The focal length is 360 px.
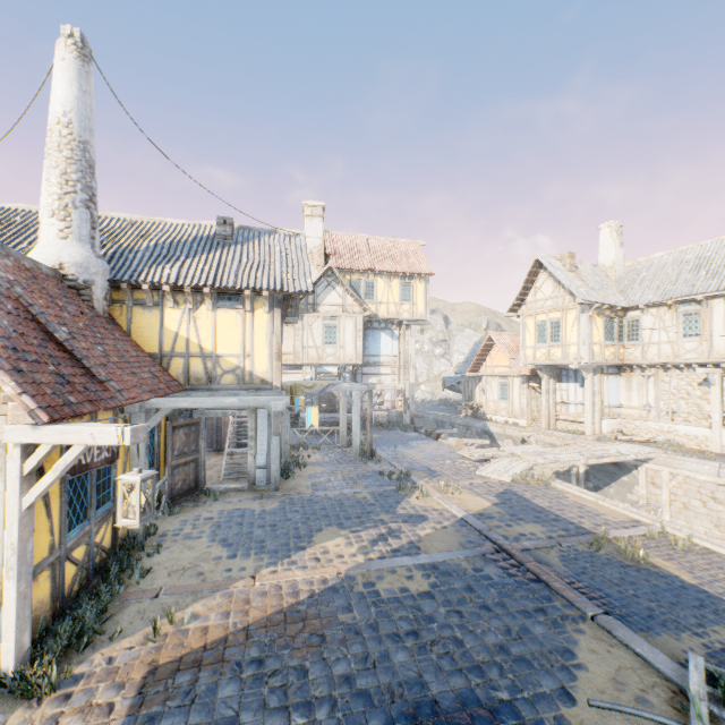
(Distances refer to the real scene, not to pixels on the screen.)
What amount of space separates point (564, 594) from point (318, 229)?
76.1ft

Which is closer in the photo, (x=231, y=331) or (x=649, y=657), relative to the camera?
(x=649, y=657)

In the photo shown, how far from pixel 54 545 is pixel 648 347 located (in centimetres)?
2331

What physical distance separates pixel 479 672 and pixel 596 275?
22063 millimetres

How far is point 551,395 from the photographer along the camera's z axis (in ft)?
71.8

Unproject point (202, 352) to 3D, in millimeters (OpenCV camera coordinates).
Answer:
(-4619, -277, 10445)

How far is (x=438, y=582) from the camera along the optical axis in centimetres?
603

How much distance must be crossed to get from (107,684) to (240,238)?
11913 millimetres

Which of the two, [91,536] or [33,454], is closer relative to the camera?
[33,454]

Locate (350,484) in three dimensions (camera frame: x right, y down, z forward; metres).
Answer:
(-0.37, 3.80, 11.32)

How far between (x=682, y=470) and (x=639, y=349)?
270 inches

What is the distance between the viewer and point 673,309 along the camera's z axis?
1739cm

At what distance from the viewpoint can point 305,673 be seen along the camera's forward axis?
4.21 metres

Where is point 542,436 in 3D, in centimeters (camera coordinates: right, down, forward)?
(1008, 416, 2034)

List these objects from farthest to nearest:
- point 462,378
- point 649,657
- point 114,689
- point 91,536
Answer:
point 462,378
point 91,536
point 649,657
point 114,689

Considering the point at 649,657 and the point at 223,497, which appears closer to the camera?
the point at 649,657

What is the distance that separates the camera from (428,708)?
3775mm

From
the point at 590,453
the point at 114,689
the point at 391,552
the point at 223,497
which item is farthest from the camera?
the point at 590,453

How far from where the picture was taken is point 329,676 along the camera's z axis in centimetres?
416

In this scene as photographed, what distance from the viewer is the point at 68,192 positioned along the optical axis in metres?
8.84

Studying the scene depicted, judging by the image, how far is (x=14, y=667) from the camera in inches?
155

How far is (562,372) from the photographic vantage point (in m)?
21.7

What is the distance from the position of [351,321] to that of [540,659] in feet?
62.6
